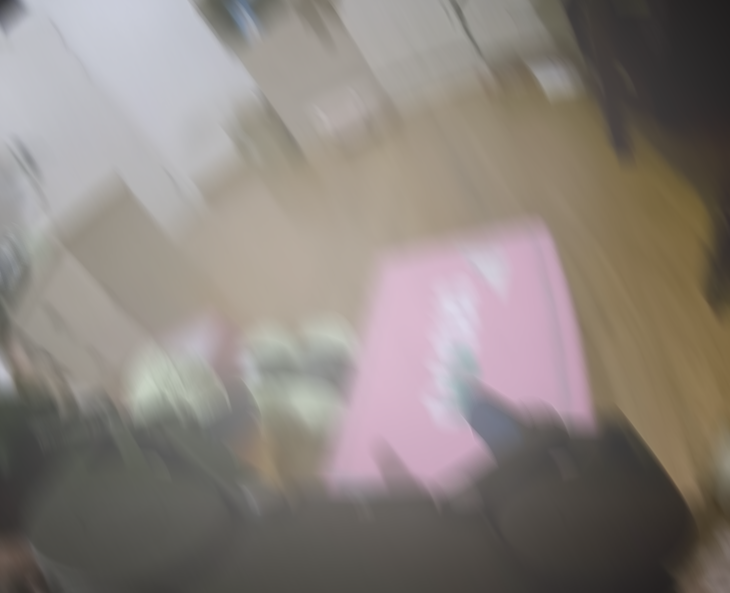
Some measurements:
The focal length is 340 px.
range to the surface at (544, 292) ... 255 millimeters
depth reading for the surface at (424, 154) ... 701 millimeters
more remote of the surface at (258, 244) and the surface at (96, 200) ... the surface at (258, 244)
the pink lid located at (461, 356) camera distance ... 257 millimeters
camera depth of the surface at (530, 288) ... 266 millimeters
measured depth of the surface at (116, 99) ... 1240 millimeters
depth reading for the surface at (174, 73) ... 1209 millimeters
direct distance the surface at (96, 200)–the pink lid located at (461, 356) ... 734 millimeters
